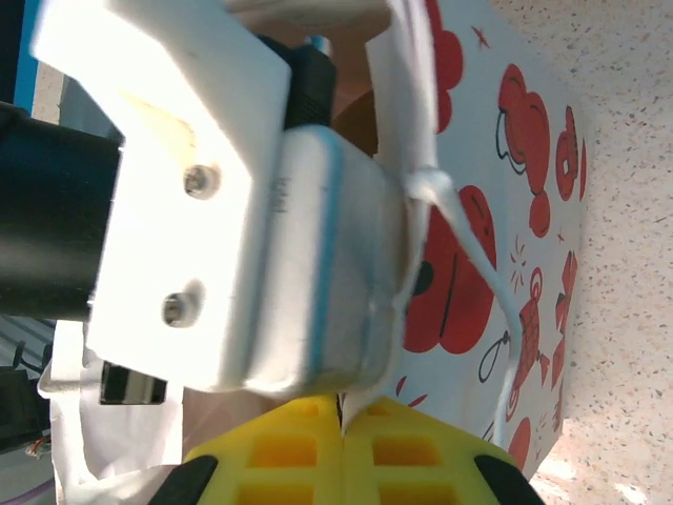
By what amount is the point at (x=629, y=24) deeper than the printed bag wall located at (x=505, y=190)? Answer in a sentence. Taking the printed bag wall located at (x=505, y=190) as the reference, the point at (x=629, y=24) is farther away by 118 mm.
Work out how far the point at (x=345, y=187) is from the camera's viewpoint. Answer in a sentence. The range from the camera to the point at (x=345, y=187) is 59 mm.
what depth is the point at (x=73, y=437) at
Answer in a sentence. From where the picture was taken, the point at (x=73, y=437) is about 159 mm away.
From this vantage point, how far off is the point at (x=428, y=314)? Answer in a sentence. Seen from the camera, the point at (x=428, y=314) lies at a depth of 119 mm.
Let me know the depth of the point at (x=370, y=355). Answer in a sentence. From the lens, the point at (x=370, y=355) is about 69 mm away.
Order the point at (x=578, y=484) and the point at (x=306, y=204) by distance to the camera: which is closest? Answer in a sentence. Between the point at (x=578, y=484) and the point at (x=306, y=204), the one that comes first in depth is the point at (x=306, y=204).
